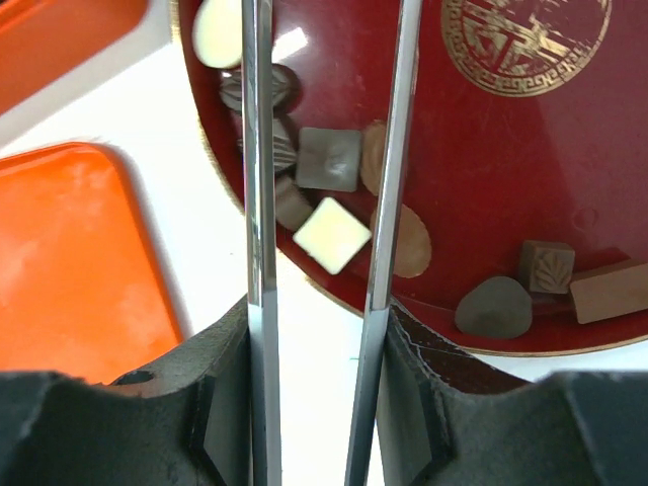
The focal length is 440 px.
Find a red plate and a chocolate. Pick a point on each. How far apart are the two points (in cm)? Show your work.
Red plate: at (582, 127), depth ≈ 19.6 cm
Chocolate: at (616, 291), depth ≈ 19.5 cm
Gap in the image plane ≈ 7.5 cm
Depth gap = 19.6 − 19.5 = 0.1 cm
Total distance = √(gap in the image plane² + depth gap²) = √(7.5² + 0.1²) = 7.5 cm
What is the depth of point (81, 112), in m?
0.226
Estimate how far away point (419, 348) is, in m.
0.090
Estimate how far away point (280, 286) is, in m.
0.233
